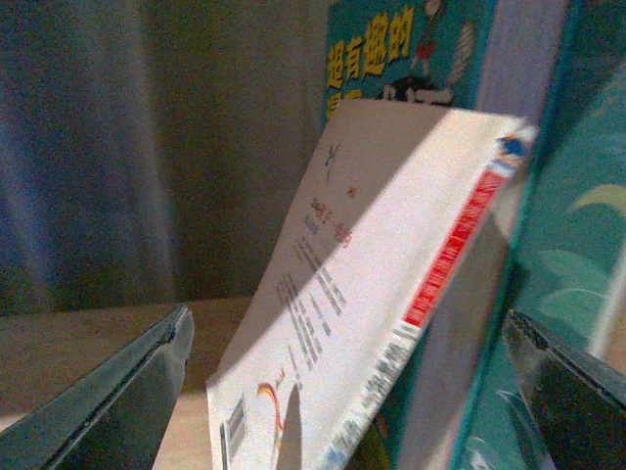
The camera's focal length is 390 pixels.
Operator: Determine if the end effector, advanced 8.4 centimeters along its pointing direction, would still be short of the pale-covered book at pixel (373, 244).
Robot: no
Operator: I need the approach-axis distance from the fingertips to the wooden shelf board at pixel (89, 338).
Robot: Looking down the gripper's axis, the fingertips are behind the wooden shelf board at pixel (89, 338) by 17.4 centimeters.
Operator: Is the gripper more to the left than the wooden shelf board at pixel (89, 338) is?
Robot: no
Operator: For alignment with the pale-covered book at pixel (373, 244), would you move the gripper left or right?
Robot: From the hand's current position, the pale-covered book at pixel (373, 244) is to the right.
